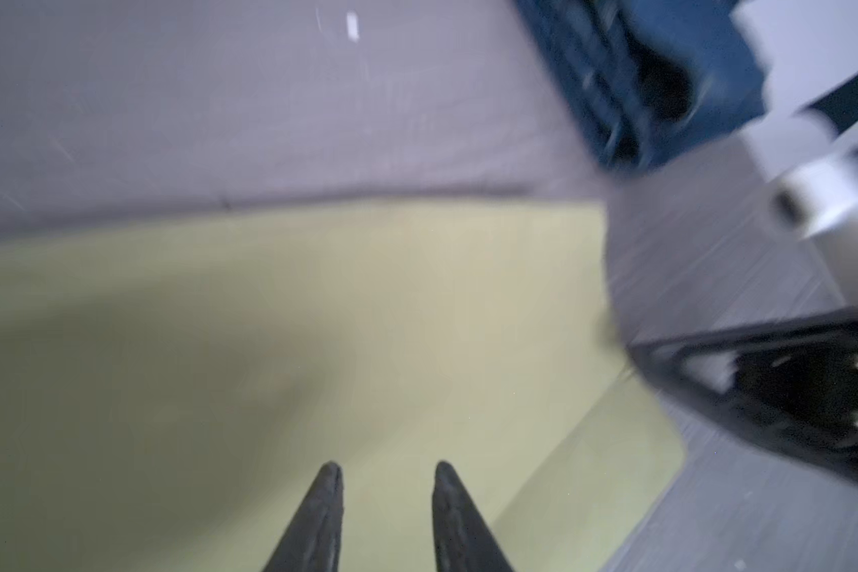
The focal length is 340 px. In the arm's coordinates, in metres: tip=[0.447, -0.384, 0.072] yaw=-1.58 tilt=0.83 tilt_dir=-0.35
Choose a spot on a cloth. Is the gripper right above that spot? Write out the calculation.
Cloth: at (657, 70)
Where the gripper would land: (335, 460)
Error right in the picture ≈ 0.206 m
Error up in the picture ≈ 0.225 m
Picture right, in the arm's axes = (cos(yaw), sin(yaw)) = (cos(-1.58), sin(-1.58)) = (-0.009, -1.000)
Picture up, in the arm's axes = (-sin(yaw), cos(yaw)) = (1.000, -0.009)
Move = error right × picture right + error up × picture up = 0.206 × (-0.009, -1.000) + 0.225 × (1.000, -0.009) = (0.223, -0.208) m
New position = tip + move = (0.447, -0.384) + (0.223, -0.208) = (0.670, -0.592) m
Length of the move = √(0.223² + (-0.208)²) = 0.305 m
Lined up (within 0.02 m)? 0.305 ≥ 0.02, so no
